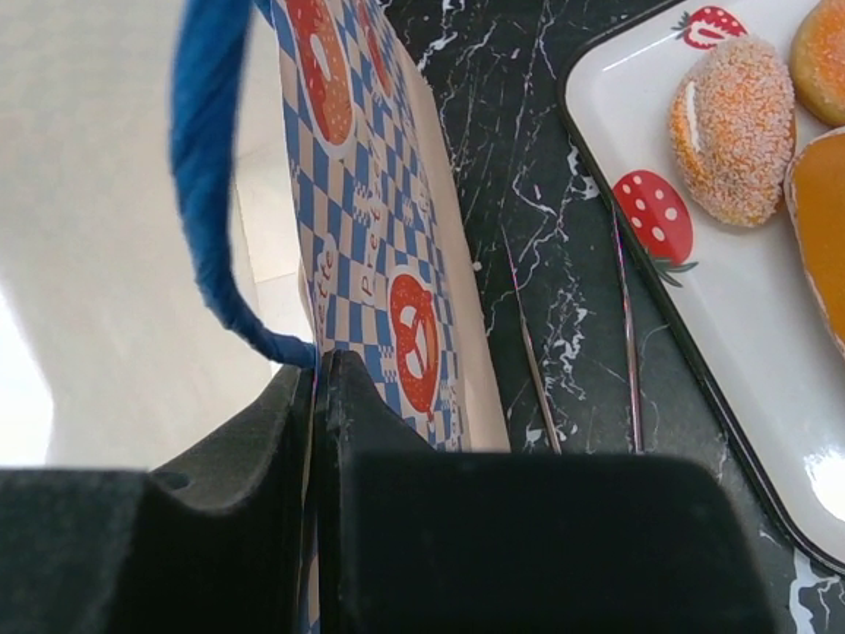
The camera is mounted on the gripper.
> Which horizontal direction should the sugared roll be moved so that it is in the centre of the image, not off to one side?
left
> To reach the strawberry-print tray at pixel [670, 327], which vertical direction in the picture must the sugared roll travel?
down
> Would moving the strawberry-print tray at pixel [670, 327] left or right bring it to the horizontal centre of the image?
left
